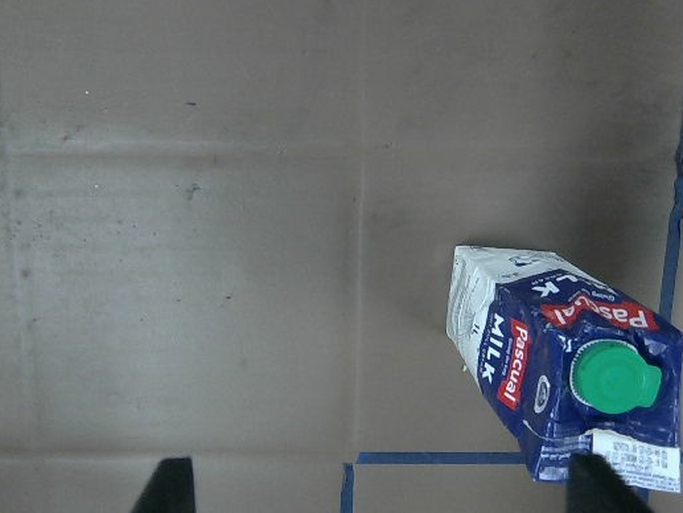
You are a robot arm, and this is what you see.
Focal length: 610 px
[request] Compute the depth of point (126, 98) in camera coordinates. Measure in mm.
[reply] 427 mm
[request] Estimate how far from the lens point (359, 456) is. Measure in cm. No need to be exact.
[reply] 49 cm
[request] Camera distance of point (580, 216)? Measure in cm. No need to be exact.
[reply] 45 cm
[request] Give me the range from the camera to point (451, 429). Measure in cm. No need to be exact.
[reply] 48 cm
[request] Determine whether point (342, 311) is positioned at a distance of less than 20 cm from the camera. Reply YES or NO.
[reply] NO
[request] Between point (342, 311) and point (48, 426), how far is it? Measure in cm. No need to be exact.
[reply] 25 cm
